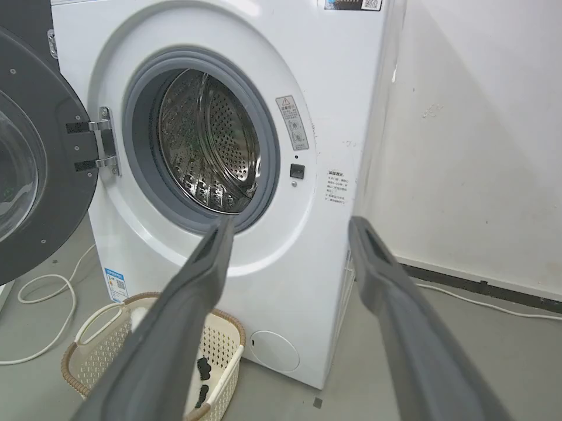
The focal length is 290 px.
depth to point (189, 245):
605 millimetres
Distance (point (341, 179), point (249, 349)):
440 millimetres
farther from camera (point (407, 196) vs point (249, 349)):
point (407, 196)
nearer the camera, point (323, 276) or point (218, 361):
point (323, 276)
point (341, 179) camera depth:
404 millimetres
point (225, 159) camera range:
935 millimetres
